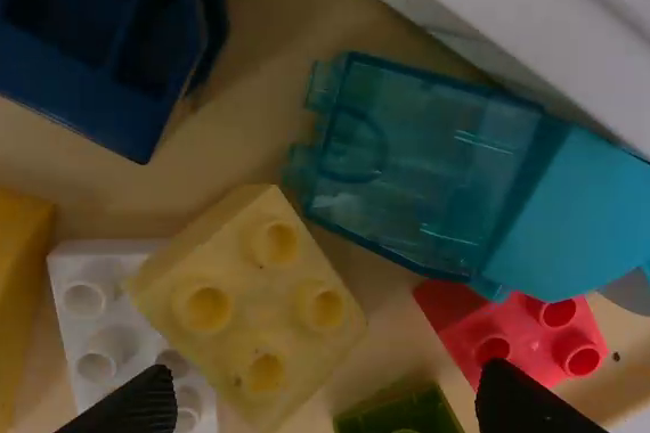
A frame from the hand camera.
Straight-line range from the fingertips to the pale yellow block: 25 mm.
